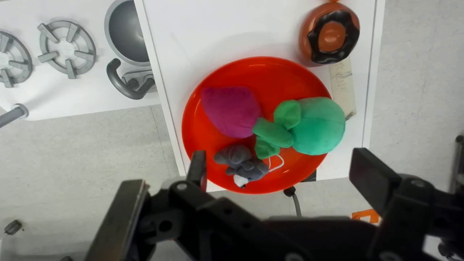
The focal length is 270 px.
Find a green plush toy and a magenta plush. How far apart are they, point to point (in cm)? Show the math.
Green plush toy: pixel (306, 128), depth ≈ 27.9 cm
Magenta plush: pixel (229, 102), depth ≈ 28.5 cm
Gap across the image ≈ 8.6 cm
Depth gap = 28.5 - 27.9 = 0.6 cm
Straight-line distance = √(gap across the image² + depth gap²) = √(8.6² + 0.6²) = 8.6 cm
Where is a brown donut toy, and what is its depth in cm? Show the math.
Location: (329, 32)
Edge pixels: (305, 19), (352, 48)
Span in the image = √((352 - 305)² + (48 - 19)²) = 55 px
Physical span ≈ 5.7 cm
Depth = focal length × physical span / span in the image = 270 × 5.7 / 55 = 28.0 cm
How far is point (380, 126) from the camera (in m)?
1.295
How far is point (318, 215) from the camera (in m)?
1.504
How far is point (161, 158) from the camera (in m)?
1.335
